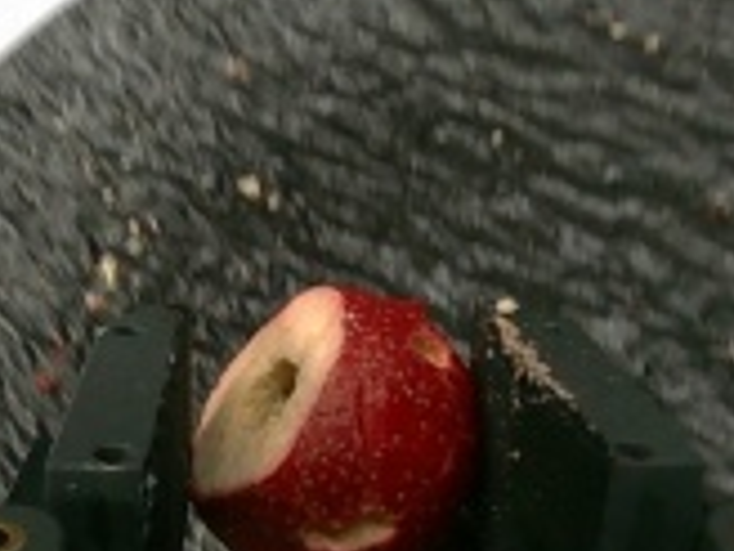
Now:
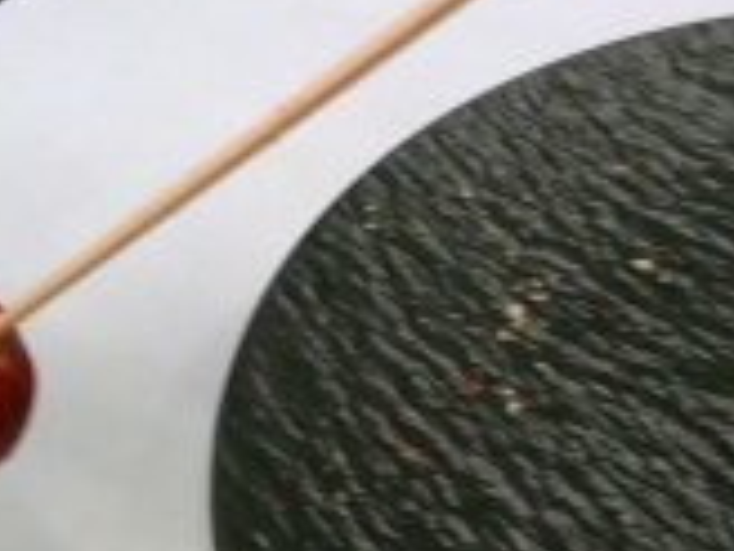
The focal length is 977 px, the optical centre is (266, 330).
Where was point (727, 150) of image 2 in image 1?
[350, 26]
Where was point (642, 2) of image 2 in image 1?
out of view
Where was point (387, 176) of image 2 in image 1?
out of view
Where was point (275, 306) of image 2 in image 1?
out of view
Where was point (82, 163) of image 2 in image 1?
out of view
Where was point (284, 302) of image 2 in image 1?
out of view
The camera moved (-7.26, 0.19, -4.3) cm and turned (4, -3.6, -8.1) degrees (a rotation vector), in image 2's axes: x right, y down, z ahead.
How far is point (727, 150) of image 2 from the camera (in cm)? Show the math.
Same point in image 1: (350, 26)
Lens distortion: small
Corrected for the turn = (350, 26) rotated by (-4, 3.6, 8.1) degrees = (447, 116)
Shift in x = 447 − 727 = -280 px
Pixels from centre = 447 − 266 = 181 px
Depth = (focal length × move right − pixels from centre × move ahead) ÷ shift = (977 × (-7.26) − 181 × (-4.3)) ÷ (-280) = (-7093.02 − (-778.3)) ÷ (-280) = -6314.72 ÷ (-280) = 22.6 cm
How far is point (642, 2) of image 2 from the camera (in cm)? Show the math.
Same point in image 1: out of view, so can't triangulate
Depth ≈ 29.1 cm
